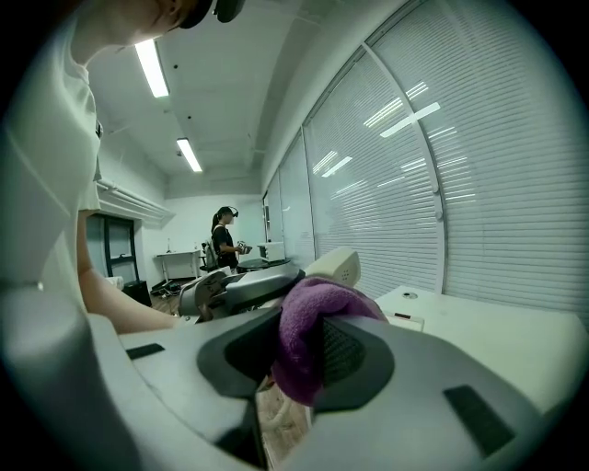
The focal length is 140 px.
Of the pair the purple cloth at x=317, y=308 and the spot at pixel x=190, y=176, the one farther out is the spot at pixel x=190, y=176.
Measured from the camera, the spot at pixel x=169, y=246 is 321 cm away.
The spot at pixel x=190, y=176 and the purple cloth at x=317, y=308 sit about 508 cm from each other.
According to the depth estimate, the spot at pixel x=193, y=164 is 243 cm from the camera.
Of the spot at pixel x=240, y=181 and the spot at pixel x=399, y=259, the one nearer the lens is the spot at pixel x=399, y=259.
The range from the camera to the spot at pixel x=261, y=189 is 412 cm.
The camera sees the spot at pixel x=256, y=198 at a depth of 416 cm.
